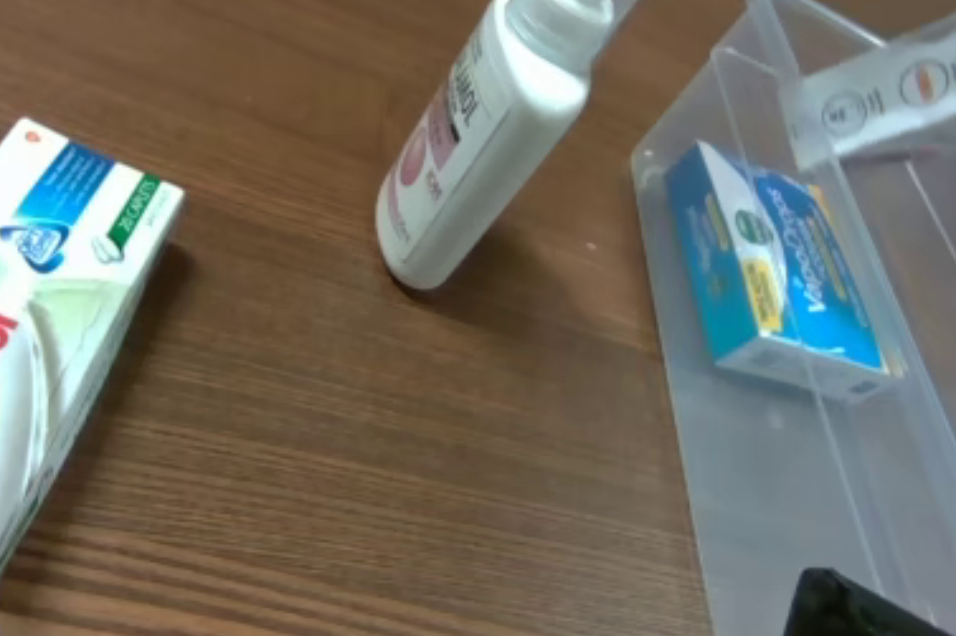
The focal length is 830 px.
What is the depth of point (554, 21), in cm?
22.7
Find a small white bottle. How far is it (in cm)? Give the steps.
Pixel: (508, 102)
Edges: (466, 48), (577, 115)
Span in the image = sqrt((577 - 466)^2 + (115 - 48)^2) = 130 px
Actual span: about 3.9 cm
Distance = focal length * actual span / span in the image = 830 * 3.9 / 130 = 24.9 cm
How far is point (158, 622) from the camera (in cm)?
20.1
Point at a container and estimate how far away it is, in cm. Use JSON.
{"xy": [876, 480], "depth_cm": 23.0}
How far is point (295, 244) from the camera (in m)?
0.289
